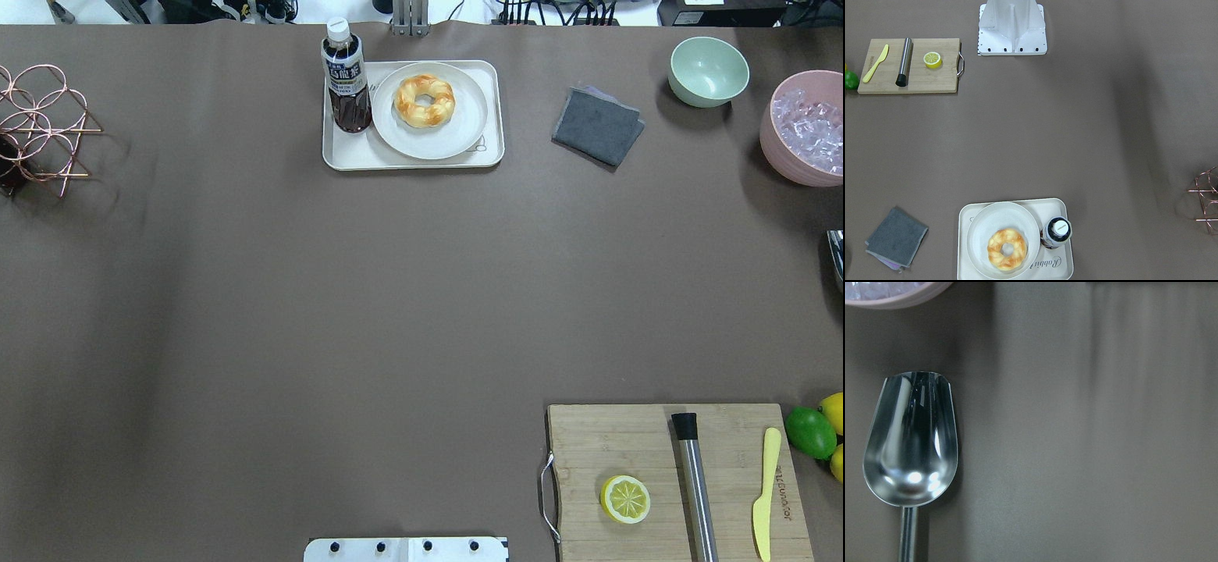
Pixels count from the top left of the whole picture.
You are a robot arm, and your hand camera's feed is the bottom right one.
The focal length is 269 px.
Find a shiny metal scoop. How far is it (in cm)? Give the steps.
Position in the image: (910, 440)
Opposite edges: (864, 454), (953, 475)
Size in the image = √((953 - 864)² + (475 - 454)²) = 91 px
Actual size ≈ 9.3 cm
Depth = focal length · actual size / size in the image = 269 · 9.3 / 91 = 27.5 cm
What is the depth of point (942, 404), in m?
0.304
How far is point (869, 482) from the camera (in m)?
0.277
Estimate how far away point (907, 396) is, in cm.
29.2
